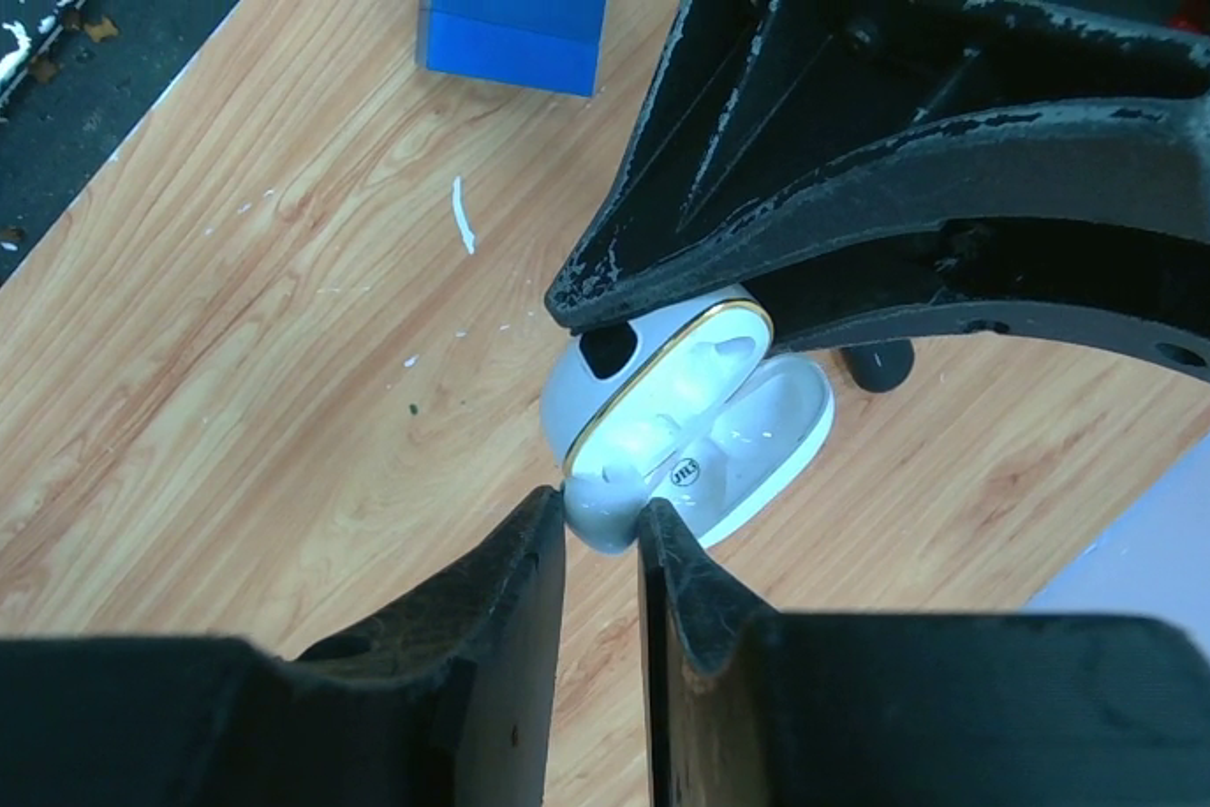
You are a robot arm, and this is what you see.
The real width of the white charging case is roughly 6 cm.
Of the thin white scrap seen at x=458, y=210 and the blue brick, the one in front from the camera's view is the blue brick.
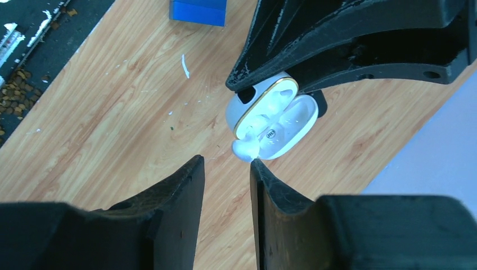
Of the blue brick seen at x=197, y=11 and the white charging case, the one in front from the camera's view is the white charging case.
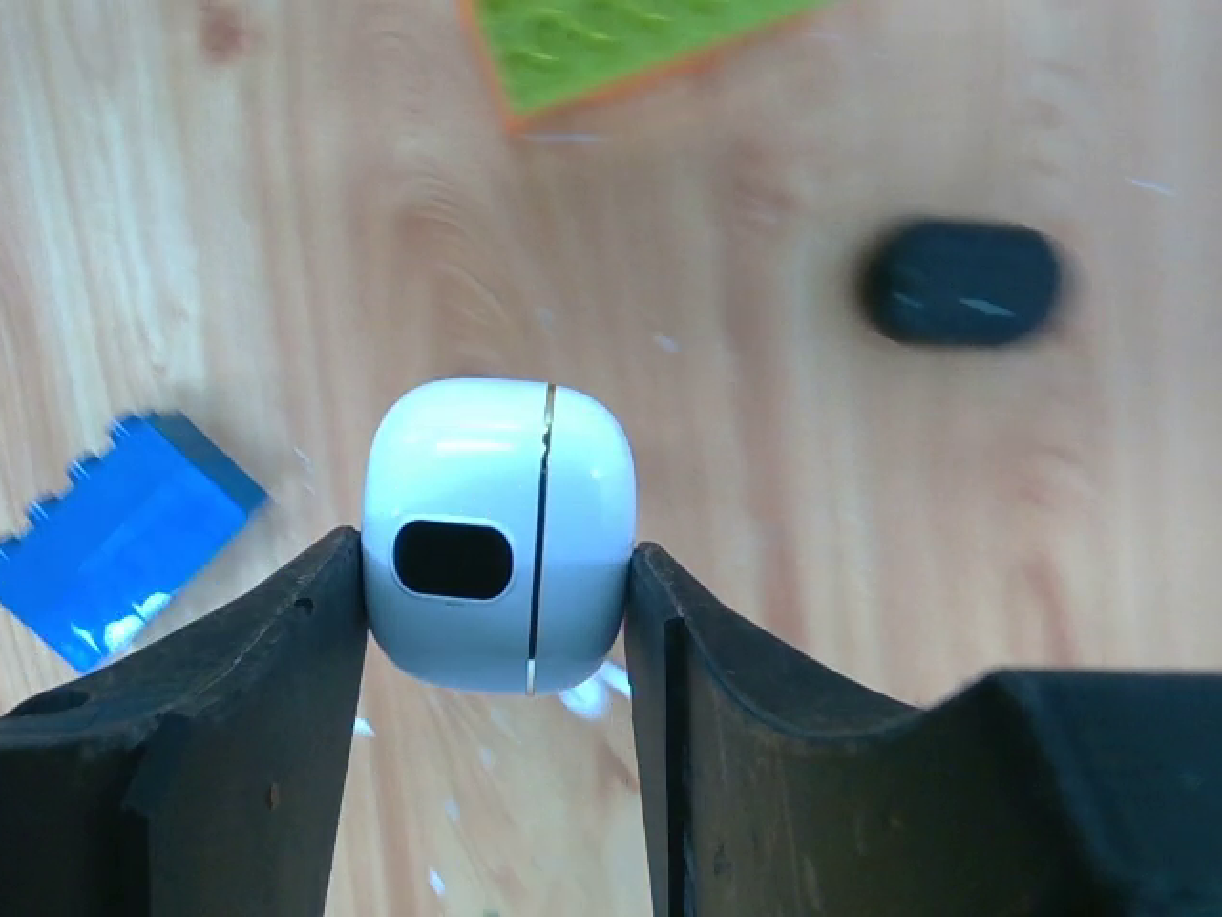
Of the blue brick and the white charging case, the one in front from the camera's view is the white charging case.
